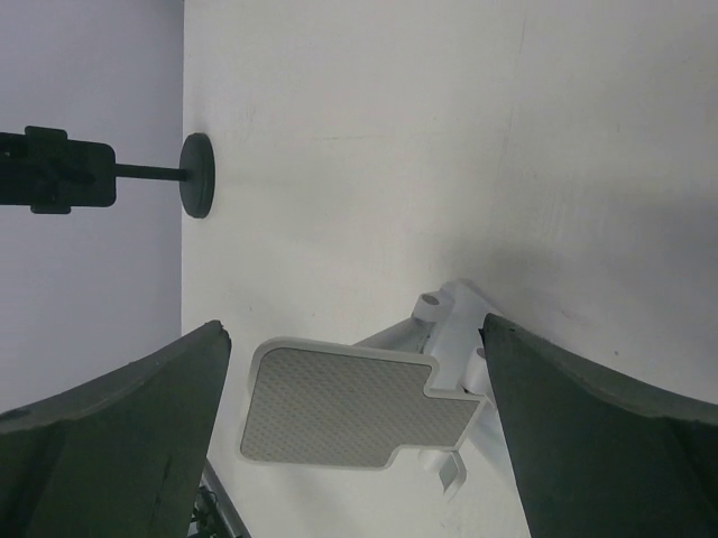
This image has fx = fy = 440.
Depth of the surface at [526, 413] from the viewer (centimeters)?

11.2 centimeters

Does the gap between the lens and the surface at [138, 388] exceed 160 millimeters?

no

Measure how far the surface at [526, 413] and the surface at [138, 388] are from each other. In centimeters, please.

9.2 centimeters

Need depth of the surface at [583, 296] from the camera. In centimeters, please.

17.9 centimeters

